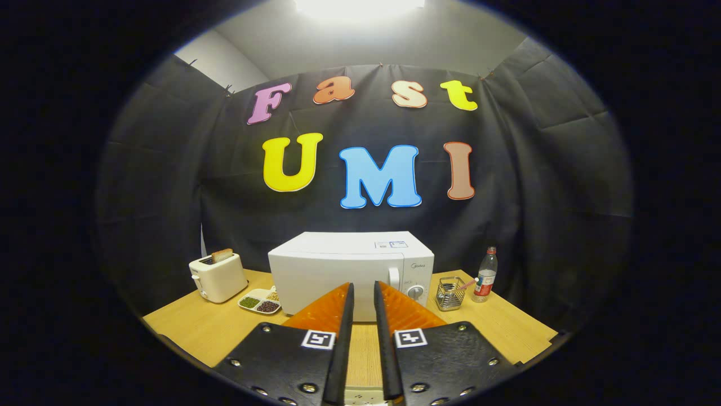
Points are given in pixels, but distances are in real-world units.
The estimated distance from the spot at column 265, row 214 to the spot at column 395, row 217 is 59.9 centimeters.
The spot at column 298, row 196 lies at roughly 78.3 centimeters from the camera.
The range from the camera to the spot at column 382, row 122 is 75.3 centimeters.
Along the camera's viewing axis, the spot at column 321, row 160 is 78.1 centimeters out.
In the real scene, the spot at column 321, row 160 and the spot at column 256, row 203 are separated by 39.1 centimeters, point to point.
